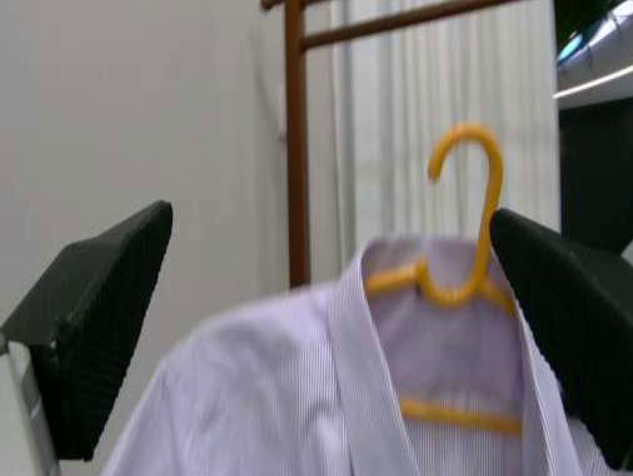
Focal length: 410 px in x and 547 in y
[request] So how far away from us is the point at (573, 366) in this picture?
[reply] Around 9.9cm.
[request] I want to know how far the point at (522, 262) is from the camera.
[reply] Estimated at 11.8cm.
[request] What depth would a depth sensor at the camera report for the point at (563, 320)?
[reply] That's 10.2cm.
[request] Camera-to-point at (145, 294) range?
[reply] Roughly 10.7cm.
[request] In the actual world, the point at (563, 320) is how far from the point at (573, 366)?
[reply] It comes to 0.8cm.
